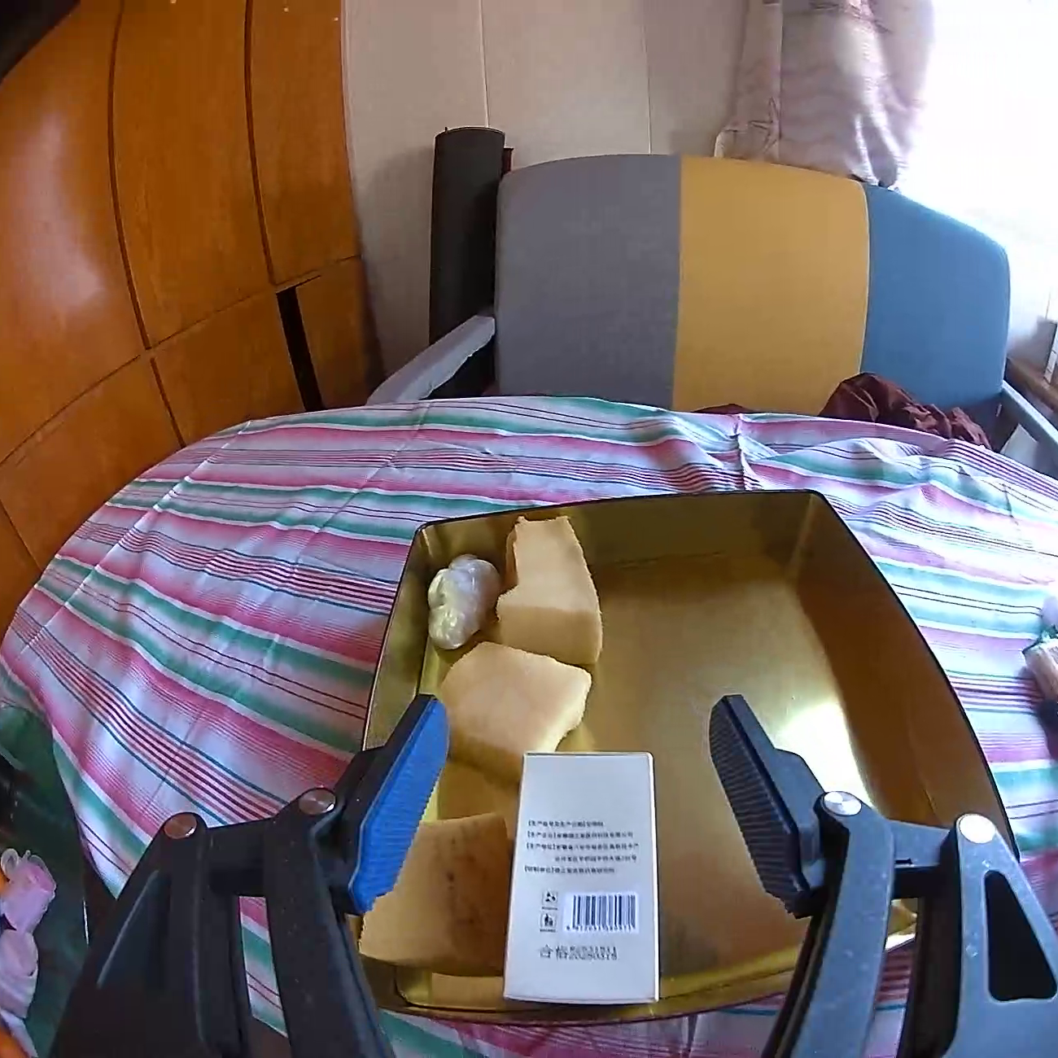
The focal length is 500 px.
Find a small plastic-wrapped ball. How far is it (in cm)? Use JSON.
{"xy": [463, 599], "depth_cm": 29.0}
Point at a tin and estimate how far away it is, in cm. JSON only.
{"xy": [890, 603], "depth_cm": 24.3}
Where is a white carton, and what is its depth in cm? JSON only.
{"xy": [585, 876], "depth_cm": 14.8}
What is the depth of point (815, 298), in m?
0.783
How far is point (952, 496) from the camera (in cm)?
40.0
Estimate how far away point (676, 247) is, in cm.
80.4
